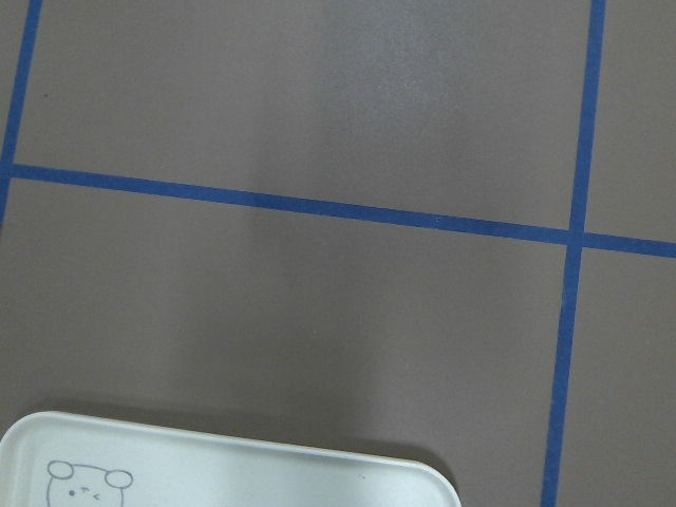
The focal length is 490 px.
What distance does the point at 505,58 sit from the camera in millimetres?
339

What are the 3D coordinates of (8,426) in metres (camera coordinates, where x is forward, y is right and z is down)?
(0.340, -0.231, 0.123)

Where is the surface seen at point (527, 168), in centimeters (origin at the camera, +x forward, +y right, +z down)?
(33.4, 13.0, -5.7)

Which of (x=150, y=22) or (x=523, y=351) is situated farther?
(x=150, y=22)

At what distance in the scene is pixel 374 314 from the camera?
1.095 ft

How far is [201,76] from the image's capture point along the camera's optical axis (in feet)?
1.142

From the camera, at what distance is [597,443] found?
322mm

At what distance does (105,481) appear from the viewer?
0.332 meters

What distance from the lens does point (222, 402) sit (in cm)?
33.5

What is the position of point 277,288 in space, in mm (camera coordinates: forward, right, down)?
(338, -42, 26)

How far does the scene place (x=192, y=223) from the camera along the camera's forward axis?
0.343 m

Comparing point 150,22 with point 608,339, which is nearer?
point 608,339

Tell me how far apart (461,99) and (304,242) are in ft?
0.482

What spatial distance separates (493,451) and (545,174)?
19.0 centimetres

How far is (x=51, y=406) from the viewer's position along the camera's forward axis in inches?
13.38

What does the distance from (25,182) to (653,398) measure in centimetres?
45.9

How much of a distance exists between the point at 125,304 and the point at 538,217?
292mm

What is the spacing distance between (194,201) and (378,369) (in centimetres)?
17.3

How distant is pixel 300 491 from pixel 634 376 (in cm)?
23.5

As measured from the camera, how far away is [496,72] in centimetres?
33.9
